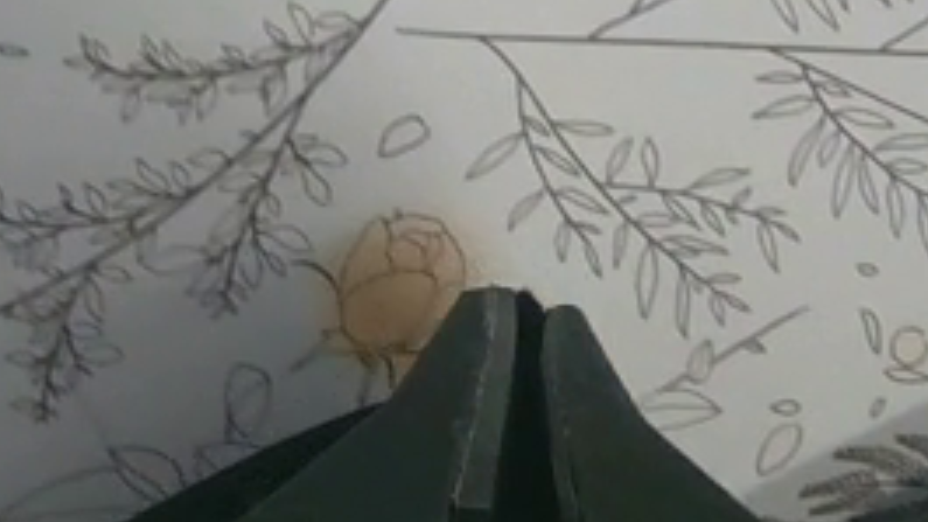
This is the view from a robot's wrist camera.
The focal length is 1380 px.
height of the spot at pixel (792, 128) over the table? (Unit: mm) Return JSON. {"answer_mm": 0}
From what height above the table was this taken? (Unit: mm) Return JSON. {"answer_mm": 171}
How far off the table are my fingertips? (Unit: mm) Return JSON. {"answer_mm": 32}
